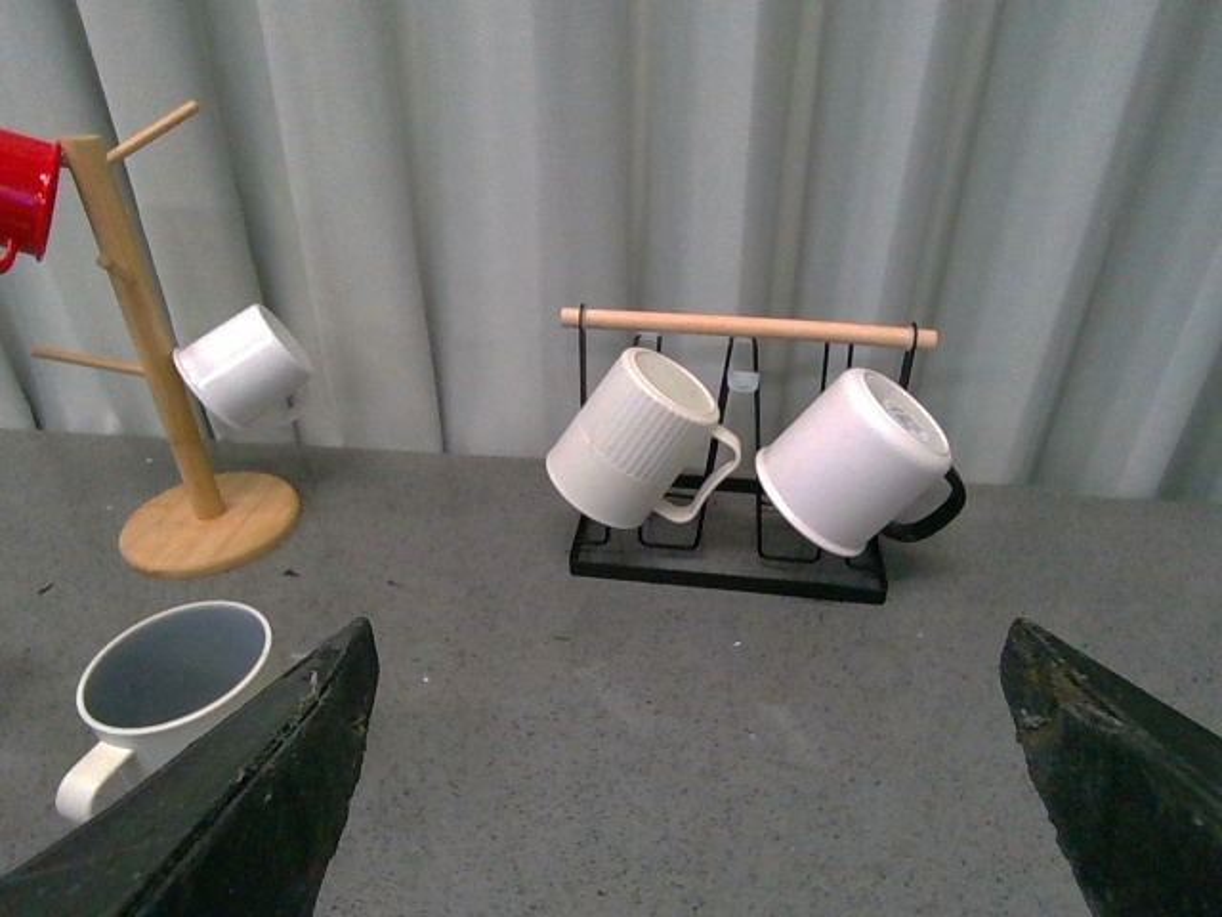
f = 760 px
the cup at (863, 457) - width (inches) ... 4.3
